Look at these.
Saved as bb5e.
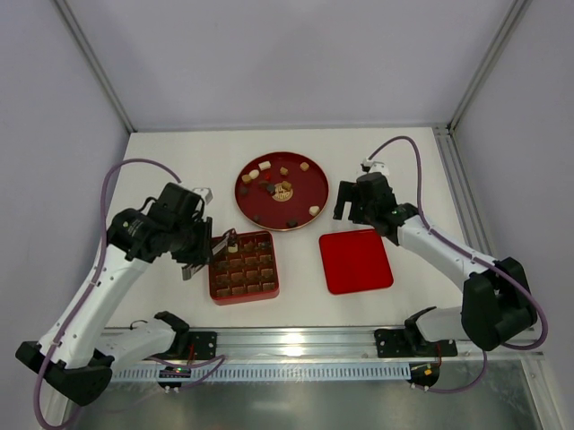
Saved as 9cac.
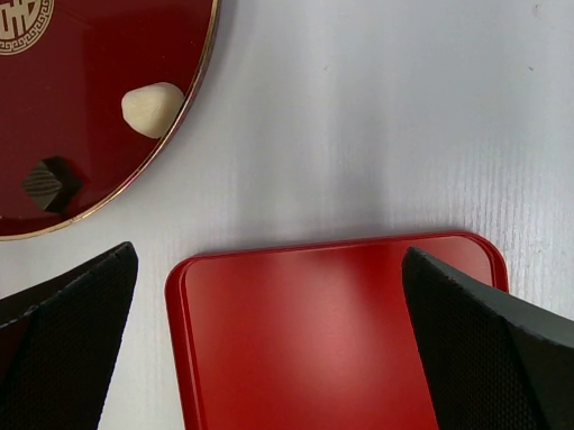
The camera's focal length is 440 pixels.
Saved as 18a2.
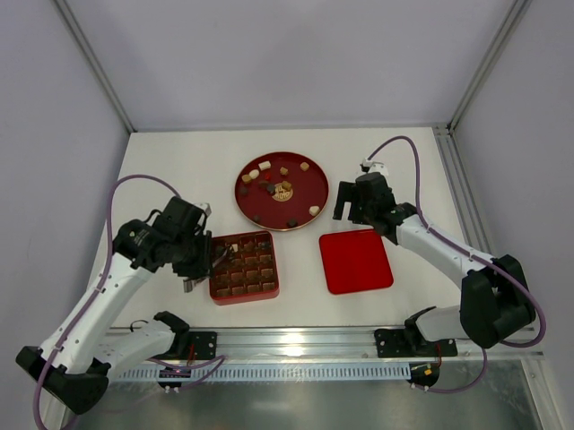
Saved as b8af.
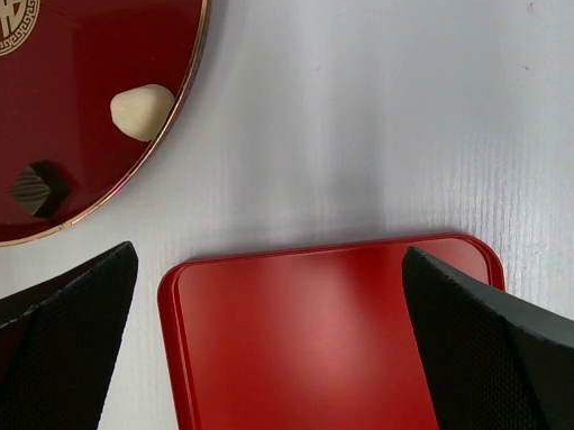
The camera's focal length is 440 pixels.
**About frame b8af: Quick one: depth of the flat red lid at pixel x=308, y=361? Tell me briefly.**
Around 0.251 meters.

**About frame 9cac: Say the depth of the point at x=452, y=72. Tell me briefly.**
Looks like 0.224 meters.

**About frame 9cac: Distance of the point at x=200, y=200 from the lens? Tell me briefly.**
Looks like 0.258 meters.

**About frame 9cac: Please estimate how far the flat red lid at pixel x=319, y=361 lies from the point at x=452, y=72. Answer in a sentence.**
The distance is about 0.173 meters.

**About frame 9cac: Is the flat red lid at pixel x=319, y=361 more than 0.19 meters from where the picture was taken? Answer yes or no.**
yes

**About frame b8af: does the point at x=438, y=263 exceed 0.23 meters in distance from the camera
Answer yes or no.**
no

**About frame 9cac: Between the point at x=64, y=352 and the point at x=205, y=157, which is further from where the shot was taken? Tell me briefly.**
Probably the point at x=205, y=157.

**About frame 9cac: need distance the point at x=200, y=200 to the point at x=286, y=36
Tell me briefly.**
Approximately 0.104 meters.

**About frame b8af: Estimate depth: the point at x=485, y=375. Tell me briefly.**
Roughly 0.095 meters.

